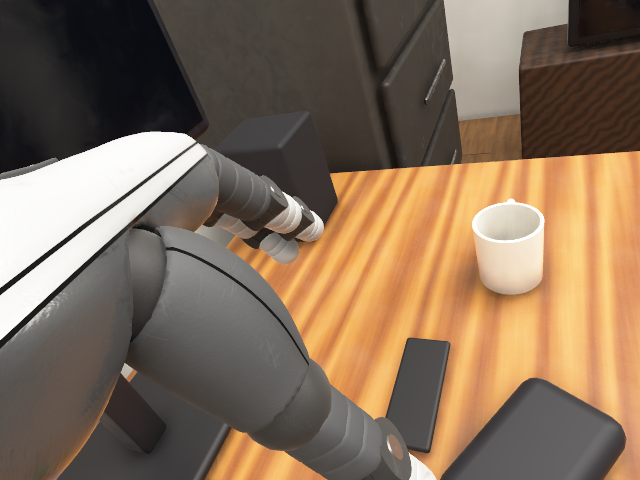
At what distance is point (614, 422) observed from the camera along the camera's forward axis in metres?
0.367

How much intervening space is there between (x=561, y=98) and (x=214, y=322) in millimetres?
1851

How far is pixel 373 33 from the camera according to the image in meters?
0.798

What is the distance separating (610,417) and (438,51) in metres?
1.081

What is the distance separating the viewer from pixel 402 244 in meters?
0.673

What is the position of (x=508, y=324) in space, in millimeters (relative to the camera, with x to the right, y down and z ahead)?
(212, 95, 508)

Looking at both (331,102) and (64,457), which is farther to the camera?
(331,102)

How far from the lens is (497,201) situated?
27.10 inches

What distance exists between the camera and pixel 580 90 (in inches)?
62.40

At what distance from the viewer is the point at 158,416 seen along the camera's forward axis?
0.502m

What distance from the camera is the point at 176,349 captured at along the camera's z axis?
3.24 inches

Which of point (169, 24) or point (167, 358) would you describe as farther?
point (169, 24)

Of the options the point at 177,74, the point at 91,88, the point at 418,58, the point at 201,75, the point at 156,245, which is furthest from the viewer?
the point at 418,58

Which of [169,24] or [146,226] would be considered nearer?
[146,226]

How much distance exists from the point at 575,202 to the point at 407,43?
0.572 m

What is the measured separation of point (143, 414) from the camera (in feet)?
1.580

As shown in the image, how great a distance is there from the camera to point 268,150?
0.650 meters

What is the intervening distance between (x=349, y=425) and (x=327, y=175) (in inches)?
26.84

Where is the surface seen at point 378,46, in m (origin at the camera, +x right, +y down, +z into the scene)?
(0.105, -0.346, 0.810)

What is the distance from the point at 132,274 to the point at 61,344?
20mm

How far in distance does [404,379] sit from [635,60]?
5.072 feet

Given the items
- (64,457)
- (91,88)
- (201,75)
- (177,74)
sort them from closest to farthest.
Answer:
(64,457) → (91,88) → (177,74) → (201,75)

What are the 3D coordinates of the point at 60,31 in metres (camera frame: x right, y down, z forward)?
(-0.229, -0.184, 0.399)
